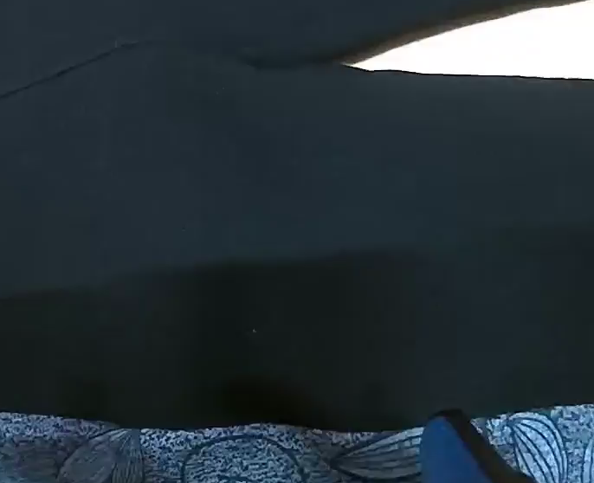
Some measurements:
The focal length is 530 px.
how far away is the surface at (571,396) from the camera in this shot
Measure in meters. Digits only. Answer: 0.18
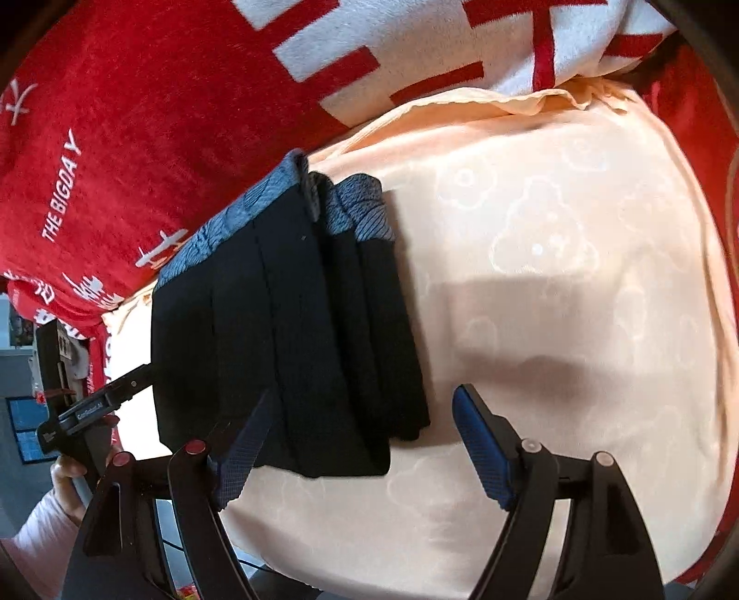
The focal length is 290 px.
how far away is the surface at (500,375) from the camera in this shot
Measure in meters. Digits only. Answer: 0.15
